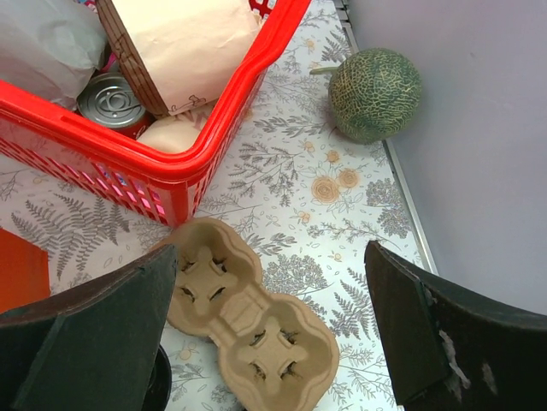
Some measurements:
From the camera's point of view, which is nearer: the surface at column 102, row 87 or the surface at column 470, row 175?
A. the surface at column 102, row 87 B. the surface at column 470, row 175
A
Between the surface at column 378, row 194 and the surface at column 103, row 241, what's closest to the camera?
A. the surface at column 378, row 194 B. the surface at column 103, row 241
B
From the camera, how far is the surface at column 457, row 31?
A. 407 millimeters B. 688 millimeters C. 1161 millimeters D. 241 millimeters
A
